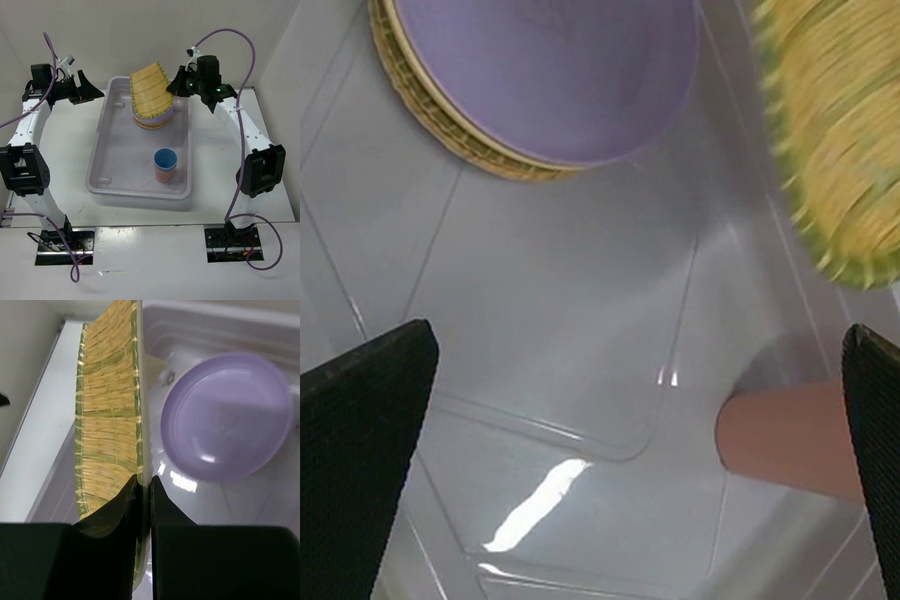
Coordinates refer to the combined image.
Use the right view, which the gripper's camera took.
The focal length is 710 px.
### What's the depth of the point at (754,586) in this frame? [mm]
around 516 millimetres

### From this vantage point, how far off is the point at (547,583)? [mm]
around 421 millimetres

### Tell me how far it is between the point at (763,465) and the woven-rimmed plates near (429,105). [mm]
around 319 millimetres

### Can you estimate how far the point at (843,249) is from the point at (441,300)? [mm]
around 220 millimetres

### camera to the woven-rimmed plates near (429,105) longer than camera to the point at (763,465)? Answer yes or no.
no

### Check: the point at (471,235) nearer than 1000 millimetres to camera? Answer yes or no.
yes

